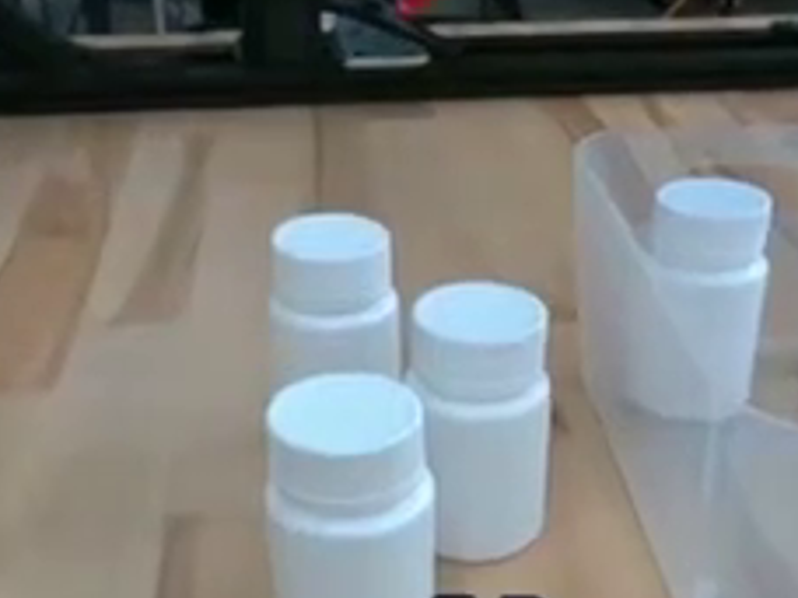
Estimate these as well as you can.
**Please report the distance between the lens and the round cap @ (327, 253).**
The depth is 33.1 cm.

**Distance, the round cap @ (327, 253) to the outer bottle @ (474, 323)?**
About 5.9 cm.

**Quick check: the round cap @ (327, 253) wider than 5.9 cm?**
No

**How far is the outer bottle @ (474, 323) from me, looking through this camera?**
29.6 cm, roughly.

